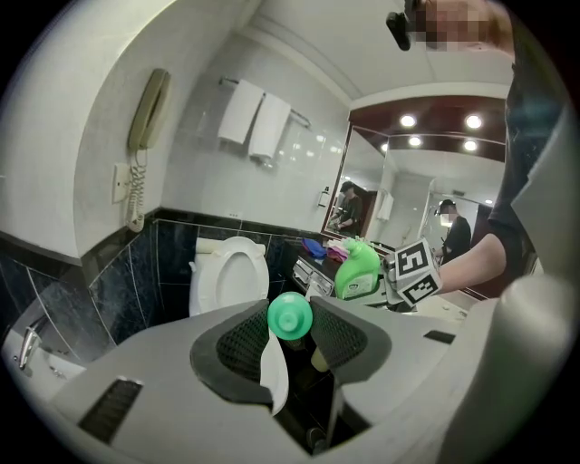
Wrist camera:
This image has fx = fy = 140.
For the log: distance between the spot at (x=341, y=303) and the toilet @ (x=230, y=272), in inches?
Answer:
26 in or so.
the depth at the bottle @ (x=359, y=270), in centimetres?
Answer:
Somewhere near 22 cm.
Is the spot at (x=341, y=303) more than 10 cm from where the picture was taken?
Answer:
No
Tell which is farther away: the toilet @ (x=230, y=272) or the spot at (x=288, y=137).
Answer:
The spot at (x=288, y=137) is further.
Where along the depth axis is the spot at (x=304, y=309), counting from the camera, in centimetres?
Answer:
The spot at (x=304, y=309) sits about 8 cm away.
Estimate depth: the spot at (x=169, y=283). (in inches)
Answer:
The spot at (x=169, y=283) sits about 26 in away.
